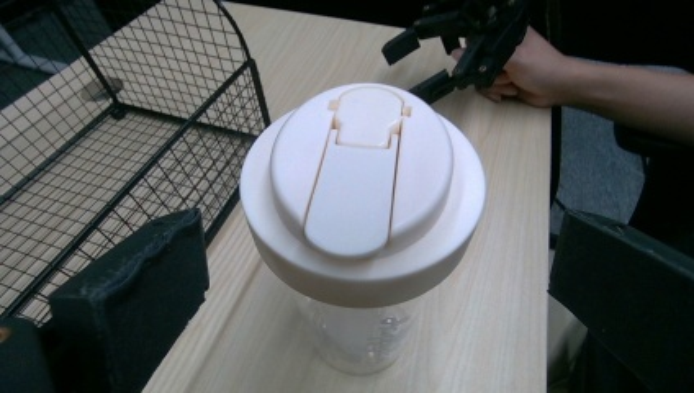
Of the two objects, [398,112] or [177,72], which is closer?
[398,112]

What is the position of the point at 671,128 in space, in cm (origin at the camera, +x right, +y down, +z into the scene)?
(32.2, -6.6, 34.6)

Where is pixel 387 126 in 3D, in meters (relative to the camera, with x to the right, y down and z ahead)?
(0.014, -0.024, 0.121)

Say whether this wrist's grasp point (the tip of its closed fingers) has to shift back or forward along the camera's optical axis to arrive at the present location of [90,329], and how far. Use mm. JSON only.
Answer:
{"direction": "back", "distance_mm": 60}

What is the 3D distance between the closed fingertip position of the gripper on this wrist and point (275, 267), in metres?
0.04

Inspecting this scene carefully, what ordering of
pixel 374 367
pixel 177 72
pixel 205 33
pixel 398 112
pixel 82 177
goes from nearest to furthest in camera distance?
pixel 398 112, pixel 374 367, pixel 82 177, pixel 177 72, pixel 205 33

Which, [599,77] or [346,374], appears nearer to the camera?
[346,374]

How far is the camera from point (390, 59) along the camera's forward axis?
390 millimetres

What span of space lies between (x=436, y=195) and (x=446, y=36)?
1.064ft

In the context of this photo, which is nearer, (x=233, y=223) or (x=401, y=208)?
(x=401, y=208)

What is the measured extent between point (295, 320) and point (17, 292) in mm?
220

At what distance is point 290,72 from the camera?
45.0cm

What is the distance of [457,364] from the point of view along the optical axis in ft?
0.77

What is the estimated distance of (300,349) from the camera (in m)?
0.24

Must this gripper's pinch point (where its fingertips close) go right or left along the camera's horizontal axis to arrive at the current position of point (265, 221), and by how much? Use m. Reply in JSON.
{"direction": "left", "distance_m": 0.035}

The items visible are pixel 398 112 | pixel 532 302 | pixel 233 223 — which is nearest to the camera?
pixel 398 112

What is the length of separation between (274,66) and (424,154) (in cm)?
39.8

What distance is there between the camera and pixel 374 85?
0.14m

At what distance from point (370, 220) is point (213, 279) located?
21.9 cm

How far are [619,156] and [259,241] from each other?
57.80 inches

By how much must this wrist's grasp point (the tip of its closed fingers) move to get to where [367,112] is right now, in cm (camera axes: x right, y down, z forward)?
(-0.3, -3.6, 1.3)

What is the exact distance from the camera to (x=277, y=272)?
0.12 metres

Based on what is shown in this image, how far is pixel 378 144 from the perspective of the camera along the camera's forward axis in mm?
116

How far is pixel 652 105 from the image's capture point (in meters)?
0.34

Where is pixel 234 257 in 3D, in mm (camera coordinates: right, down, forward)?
(-90, 51, 289)

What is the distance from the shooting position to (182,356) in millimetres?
243

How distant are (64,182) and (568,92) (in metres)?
0.51
